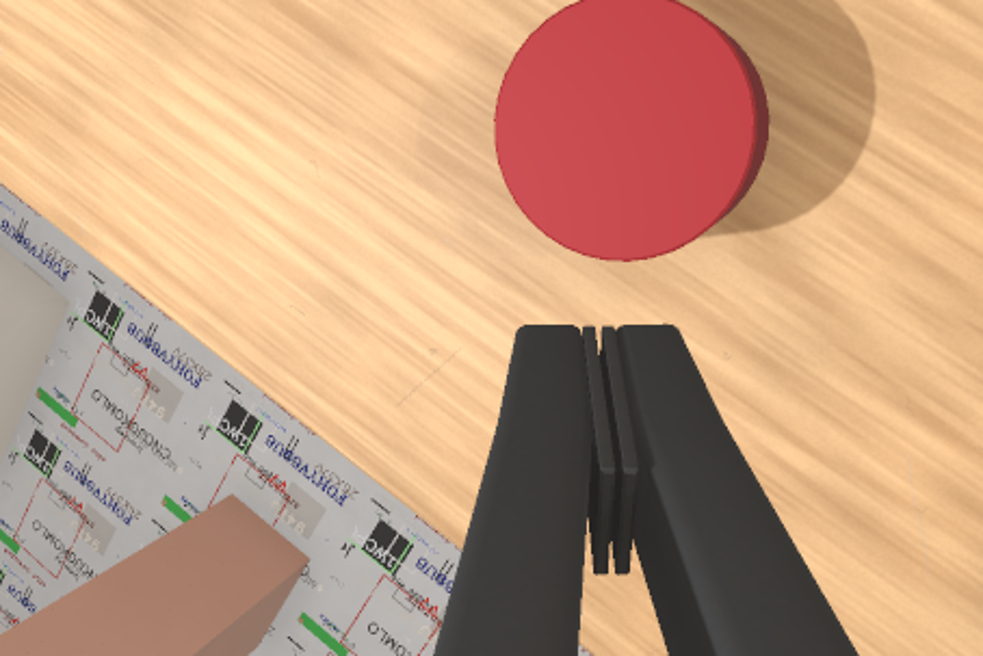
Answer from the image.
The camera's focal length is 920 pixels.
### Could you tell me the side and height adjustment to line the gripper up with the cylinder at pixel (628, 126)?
Adjust 0.4 in to the right and 0.2 in up.

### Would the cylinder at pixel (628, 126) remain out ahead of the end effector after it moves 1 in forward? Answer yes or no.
yes

